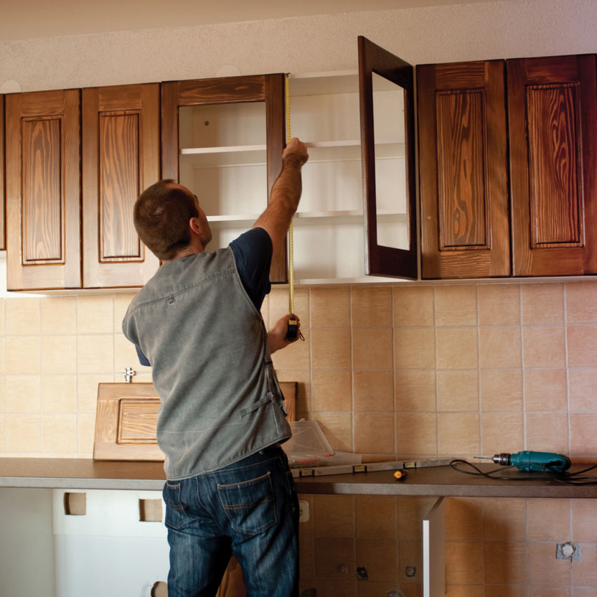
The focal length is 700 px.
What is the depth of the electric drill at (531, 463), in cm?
224.8
